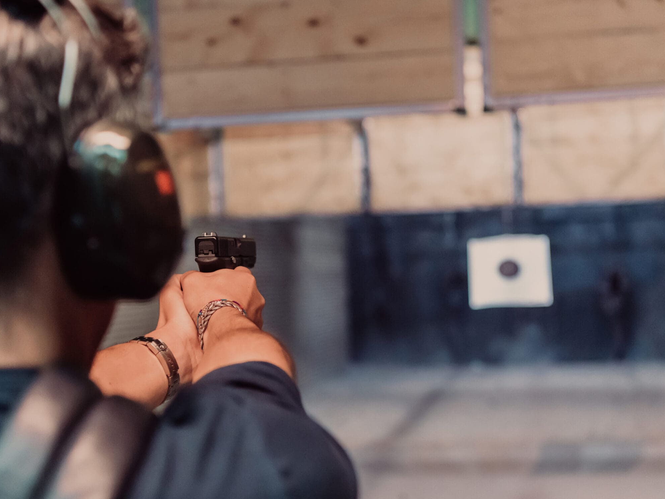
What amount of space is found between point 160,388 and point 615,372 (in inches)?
369

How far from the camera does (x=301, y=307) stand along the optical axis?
360 inches

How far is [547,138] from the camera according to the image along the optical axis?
5883 mm

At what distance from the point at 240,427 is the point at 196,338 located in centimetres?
60

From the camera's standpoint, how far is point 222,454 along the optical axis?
67cm

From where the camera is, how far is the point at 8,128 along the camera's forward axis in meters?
0.65

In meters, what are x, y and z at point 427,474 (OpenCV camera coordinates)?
(0.51, 1.21, 4.83)

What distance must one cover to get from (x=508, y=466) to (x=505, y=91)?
206 cm

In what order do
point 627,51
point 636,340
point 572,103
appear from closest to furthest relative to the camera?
point 627,51
point 572,103
point 636,340

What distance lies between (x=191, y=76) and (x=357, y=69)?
809 millimetres

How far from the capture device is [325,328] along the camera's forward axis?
10.2m

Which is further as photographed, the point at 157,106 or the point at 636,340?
the point at 636,340

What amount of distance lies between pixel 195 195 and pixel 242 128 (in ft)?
1.79

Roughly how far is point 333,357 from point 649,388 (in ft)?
12.0

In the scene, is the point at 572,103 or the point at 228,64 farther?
the point at 572,103

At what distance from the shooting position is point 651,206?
468 inches

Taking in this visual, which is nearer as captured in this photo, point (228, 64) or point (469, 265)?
point (228, 64)

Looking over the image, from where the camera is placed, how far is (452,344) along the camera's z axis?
12.2m

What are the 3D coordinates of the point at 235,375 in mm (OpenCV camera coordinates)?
(-85, 110, 776)

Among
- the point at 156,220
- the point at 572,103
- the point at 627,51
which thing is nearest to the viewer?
the point at 156,220

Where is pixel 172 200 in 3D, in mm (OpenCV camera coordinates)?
(-129, -40, 730)

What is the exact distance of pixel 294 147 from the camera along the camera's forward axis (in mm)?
5942

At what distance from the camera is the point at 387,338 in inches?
482
